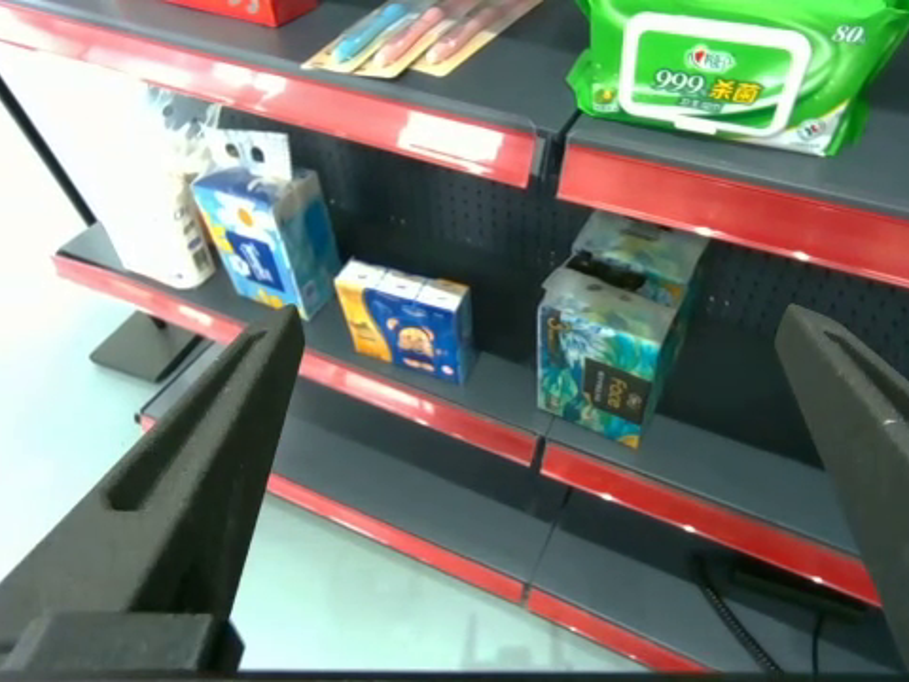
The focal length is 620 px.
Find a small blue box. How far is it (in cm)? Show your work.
Pixel: (404, 313)
Opposite edges: (339, 306), (470, 336)
Size in the image = √((470 − 339)² + (336 − 306)²) = 134 px
Real size ≈ 16.3 cm
Distance from the camera = focal length × real size ÷ size in the image = 620 × 16.3 ÷ 134 = 75.4 cm
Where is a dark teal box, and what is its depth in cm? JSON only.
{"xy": [622, 332], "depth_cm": 60.0}
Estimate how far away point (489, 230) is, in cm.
91.6
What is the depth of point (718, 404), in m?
0.767
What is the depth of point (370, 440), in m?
1.133
